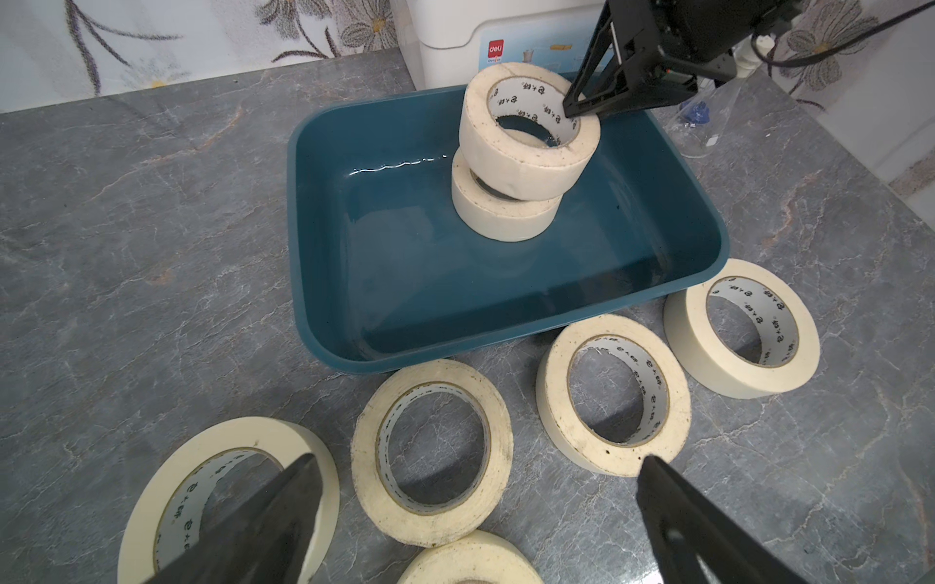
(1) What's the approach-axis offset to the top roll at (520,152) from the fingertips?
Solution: 21.8 cm.
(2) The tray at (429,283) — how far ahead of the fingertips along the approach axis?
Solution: 21.8 cm.
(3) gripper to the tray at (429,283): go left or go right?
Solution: Left.
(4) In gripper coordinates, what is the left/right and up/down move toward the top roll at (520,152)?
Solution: Right 3.7 cm, up 6.1 cm.
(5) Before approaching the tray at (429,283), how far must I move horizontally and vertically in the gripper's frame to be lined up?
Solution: Left 4.3 cm, down 4.9 cm.
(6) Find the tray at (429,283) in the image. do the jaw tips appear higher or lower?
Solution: Lower.
